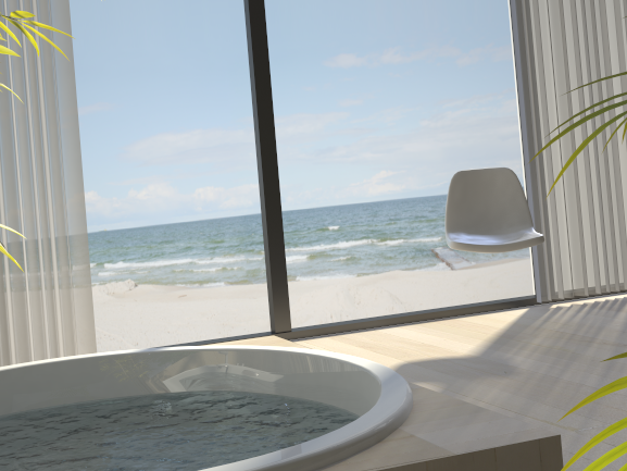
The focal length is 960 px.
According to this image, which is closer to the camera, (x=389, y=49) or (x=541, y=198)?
(x=541, y=198)

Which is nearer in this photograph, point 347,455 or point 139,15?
point 347,455

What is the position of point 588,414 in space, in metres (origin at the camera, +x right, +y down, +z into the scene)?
(0.74, 0.48, 2.73)

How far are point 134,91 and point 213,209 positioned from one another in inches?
84.3

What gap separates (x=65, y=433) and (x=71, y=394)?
41 cm

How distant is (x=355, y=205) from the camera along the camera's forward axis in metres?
15.0

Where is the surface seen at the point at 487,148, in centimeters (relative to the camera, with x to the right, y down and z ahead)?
(268, -136, 1512)

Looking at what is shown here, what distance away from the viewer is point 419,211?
15095 millimetres

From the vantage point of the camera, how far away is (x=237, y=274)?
578 inches

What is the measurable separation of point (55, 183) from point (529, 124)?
7.26 feet

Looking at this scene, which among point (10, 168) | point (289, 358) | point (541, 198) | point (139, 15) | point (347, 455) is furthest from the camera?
point (139, 15)

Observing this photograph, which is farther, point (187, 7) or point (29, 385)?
point (187, 7)

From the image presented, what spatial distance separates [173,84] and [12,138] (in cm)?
1094

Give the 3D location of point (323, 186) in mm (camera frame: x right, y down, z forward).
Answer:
(146, -757, 14878)

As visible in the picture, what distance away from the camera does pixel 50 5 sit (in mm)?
3691

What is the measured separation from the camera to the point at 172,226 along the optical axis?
14413 millimetres

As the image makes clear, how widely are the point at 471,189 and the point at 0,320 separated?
2.05 m

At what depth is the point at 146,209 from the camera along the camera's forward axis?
563 inches

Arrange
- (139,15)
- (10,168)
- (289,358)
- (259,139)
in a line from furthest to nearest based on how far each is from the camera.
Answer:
1. (139,15)
2. (259,139)
3. (10,168)
4. (289,358)

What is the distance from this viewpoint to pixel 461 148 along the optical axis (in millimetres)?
15089

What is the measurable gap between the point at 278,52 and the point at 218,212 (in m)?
2.62

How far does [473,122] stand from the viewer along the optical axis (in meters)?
15.1

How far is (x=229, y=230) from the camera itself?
576 inches
